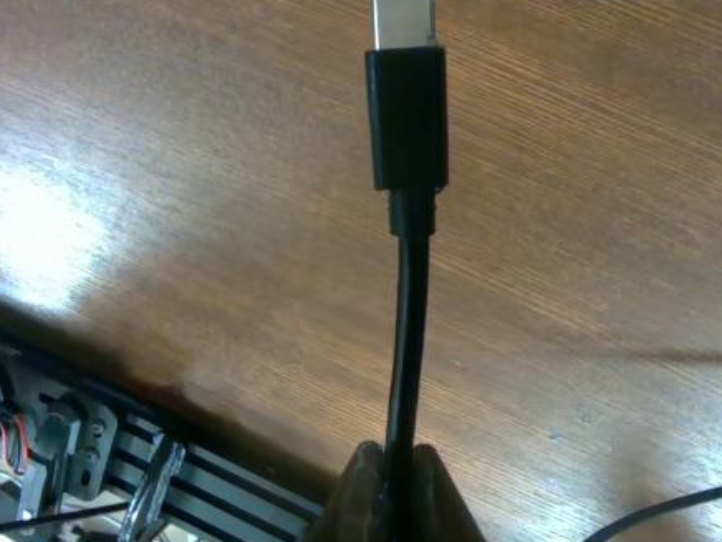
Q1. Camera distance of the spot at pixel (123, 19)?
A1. Approx. 0.310 metres.

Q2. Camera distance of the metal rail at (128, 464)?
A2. Approx. 0.339 metres.

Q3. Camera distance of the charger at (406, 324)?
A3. Approx. 0.092 metres.

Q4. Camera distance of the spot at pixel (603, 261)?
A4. Approx. 0.266 metres.

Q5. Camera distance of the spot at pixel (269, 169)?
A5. Approx. 0.304 metres.

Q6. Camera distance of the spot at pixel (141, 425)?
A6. Approx. 0.331 metres.

